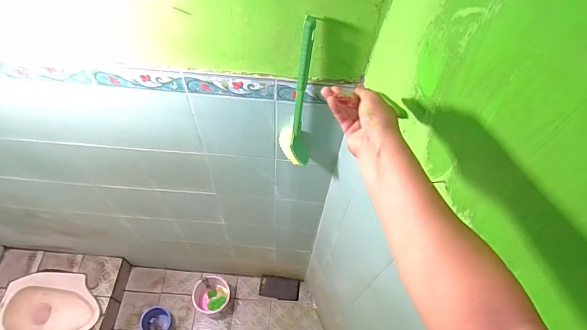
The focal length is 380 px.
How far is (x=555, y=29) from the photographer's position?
39.8 centimetres

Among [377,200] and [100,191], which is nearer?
[377,200]

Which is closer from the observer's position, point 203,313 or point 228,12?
point 228,12

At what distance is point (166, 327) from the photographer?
6.790ft

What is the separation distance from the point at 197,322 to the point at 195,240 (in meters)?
0.653

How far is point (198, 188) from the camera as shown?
1332 mm

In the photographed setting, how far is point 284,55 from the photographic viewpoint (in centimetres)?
78.2

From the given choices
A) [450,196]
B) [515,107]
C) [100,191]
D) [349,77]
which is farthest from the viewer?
[100,191]

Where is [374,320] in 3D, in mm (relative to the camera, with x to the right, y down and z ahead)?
(276, 528, 1275)

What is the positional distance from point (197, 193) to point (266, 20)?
2.636 ft

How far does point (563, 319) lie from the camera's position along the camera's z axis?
488 mm

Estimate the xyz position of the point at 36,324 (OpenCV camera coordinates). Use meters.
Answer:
(-1.341, 0.830, 1.984)

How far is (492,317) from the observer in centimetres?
31.8

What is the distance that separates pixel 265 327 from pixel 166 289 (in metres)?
0.610

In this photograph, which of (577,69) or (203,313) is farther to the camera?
(203,313)

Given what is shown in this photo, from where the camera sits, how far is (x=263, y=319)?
2.131m

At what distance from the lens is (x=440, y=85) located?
59.7 centimetres

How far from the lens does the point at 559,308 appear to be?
1.613 feet

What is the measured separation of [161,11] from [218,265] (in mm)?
1512

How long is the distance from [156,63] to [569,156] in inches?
30.37

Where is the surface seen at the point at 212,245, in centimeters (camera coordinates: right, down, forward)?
(-38.5, 38.3, 180.0)

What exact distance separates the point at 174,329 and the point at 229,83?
67.62 inches

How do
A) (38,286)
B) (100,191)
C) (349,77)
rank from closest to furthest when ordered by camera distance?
(349,77) → (100,191) → (38,286)
